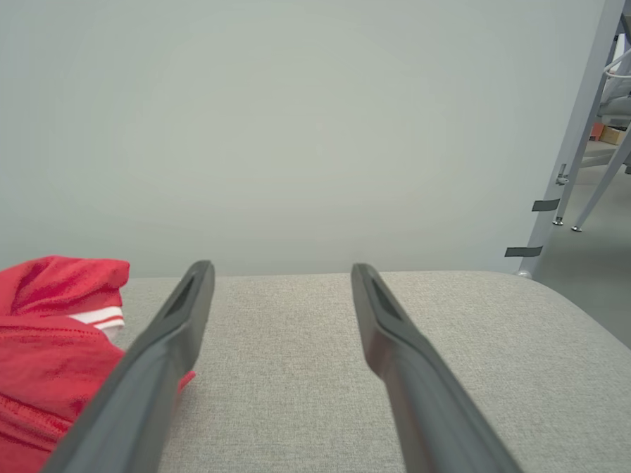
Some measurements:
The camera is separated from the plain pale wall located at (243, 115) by 54.8 cm.
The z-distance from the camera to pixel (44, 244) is 63.1 cm.
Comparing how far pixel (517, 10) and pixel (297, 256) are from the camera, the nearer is pixel (517, 10).
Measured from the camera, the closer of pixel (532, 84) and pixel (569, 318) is pixel (569, 318).
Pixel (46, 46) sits 47.6 cm from the camera.
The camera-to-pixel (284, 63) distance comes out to 51.9 cm.
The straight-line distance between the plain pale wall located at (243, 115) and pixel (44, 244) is 48.9 cm.
